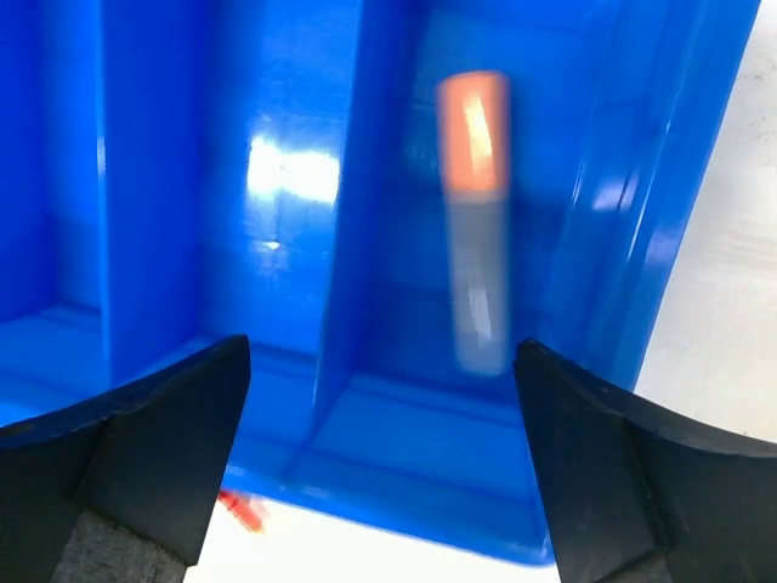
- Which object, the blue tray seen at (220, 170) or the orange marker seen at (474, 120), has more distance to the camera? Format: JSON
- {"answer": "blue tray"}
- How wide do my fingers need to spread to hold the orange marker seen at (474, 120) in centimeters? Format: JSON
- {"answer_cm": 2.3}
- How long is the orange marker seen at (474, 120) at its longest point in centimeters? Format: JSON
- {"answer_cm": 11.6}
